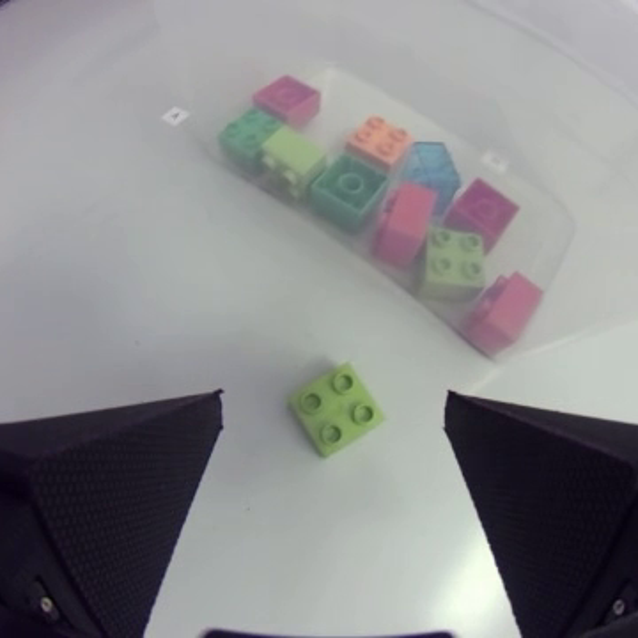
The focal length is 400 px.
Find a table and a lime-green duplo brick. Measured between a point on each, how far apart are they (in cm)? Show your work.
Table: pixel (54, 266), depth ≈ 20.2 cm
Lime-green duplo brick: pixel (339, 406), depth ≈ 16.9 cm
Offset across the image ≈ 18.6 cm
Depth offset = 20.2 - 16.9 = 3.3 cm
Total distance = √(offset across the image² + depth offset²) = √(18.6² + 3.3²) = 18.9 cm
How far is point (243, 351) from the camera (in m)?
0.19
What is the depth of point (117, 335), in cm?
19.0
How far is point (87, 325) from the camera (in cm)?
19.0
